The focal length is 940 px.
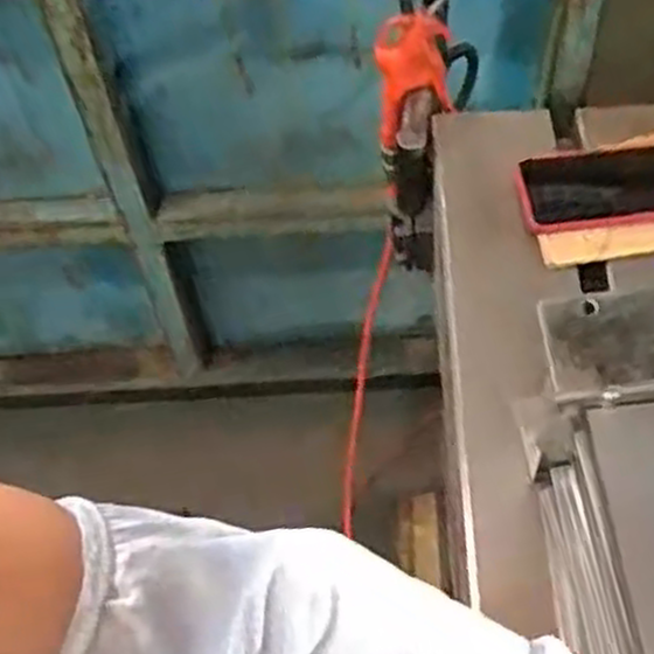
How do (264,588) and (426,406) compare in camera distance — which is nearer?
(264,588)

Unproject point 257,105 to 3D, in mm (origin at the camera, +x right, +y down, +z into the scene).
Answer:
(-88, -284, 1233)

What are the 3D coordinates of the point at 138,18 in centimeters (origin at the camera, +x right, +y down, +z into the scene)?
(-21.4, -35.1, 110.6)

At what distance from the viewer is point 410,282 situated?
1642 millimetres

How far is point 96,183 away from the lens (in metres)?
1.333

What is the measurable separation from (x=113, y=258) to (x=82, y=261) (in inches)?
2.20

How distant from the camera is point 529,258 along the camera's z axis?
819 millimetres

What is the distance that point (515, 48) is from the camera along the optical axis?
3.773 ft

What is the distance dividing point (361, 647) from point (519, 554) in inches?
15.15

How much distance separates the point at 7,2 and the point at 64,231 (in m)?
0.377

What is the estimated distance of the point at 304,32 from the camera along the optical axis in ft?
3.671

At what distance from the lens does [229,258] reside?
5.192 feet

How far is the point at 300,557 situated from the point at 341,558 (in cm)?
1.6

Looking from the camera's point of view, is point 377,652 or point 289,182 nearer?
point 377,652

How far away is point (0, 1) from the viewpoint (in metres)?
1.070

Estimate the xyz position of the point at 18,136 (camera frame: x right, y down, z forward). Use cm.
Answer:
(-40.3, -24.9, 127.2)

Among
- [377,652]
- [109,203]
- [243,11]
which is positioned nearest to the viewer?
[377,652]

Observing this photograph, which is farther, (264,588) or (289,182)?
(289,182)

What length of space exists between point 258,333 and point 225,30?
0.678m

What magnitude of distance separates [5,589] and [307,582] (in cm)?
10.5

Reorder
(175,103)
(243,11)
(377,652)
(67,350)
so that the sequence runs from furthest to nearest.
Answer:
(67,350), (175,103), (243,11), (377,652)

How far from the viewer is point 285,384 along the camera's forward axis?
5.922 ft

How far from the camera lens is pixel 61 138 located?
4.145ft
